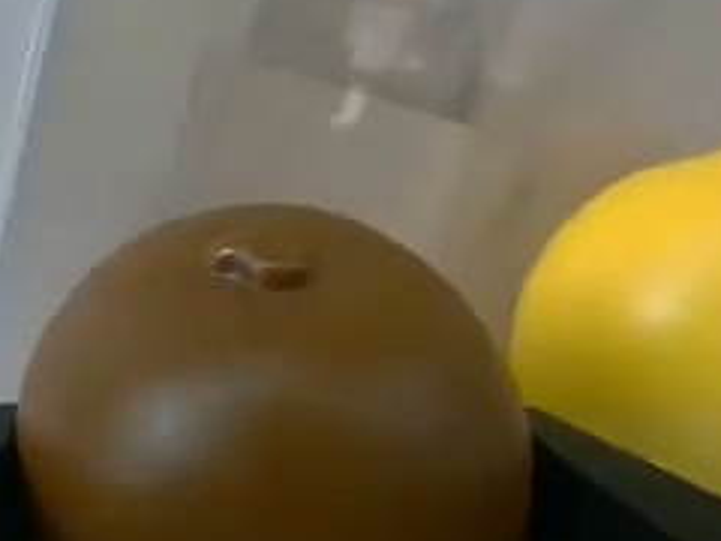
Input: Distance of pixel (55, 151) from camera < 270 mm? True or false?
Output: True
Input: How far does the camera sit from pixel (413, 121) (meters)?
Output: 0.16 m
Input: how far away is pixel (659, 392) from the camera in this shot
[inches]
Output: 5 in
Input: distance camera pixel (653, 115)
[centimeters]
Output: 16 cm
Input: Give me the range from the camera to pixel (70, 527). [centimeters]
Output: 8 cm
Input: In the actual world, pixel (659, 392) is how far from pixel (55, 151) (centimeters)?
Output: 9 cm
